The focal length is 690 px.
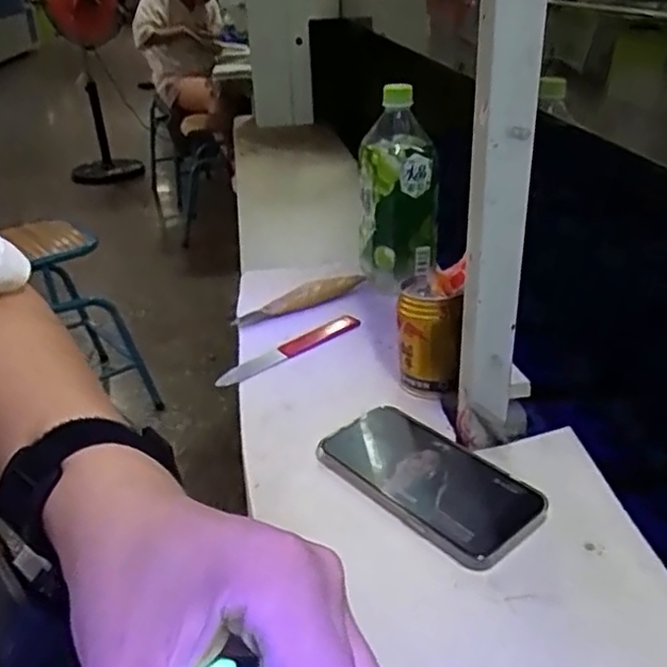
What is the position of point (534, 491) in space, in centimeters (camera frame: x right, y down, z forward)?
(13.8, 10.9, 47.7)

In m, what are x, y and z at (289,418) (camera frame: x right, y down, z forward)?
(-0.037, 0.070, 0.576)

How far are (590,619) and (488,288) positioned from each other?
8.36 inches

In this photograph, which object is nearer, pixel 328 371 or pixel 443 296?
pixel 443 296

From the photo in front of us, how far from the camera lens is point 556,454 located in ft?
1.685

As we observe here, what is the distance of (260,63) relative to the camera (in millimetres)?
1741

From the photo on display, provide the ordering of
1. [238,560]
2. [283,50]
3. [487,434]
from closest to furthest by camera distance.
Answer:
[238,560]
[487,434]
[283,50]

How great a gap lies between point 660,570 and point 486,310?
194 mm

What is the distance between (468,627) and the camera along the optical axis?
0.404m

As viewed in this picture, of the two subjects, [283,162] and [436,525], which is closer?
[436,525]

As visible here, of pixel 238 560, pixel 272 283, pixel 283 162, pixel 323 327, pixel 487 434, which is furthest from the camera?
pixel 283 162

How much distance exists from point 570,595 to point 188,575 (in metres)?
0.290

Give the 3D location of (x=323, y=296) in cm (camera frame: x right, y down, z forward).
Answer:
(-1.1, -4.0, 75.7)

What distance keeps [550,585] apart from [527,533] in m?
0.037

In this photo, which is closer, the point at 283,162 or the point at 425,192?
the point at 425,192

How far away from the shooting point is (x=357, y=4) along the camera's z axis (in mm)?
1442

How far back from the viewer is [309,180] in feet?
4.197

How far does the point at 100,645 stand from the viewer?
20.6 centimetres

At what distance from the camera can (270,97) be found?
1739mm

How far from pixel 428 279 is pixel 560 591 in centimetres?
26.9

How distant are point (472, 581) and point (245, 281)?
0.501 meters

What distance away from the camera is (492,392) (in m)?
0.516

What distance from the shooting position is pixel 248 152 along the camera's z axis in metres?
1.451
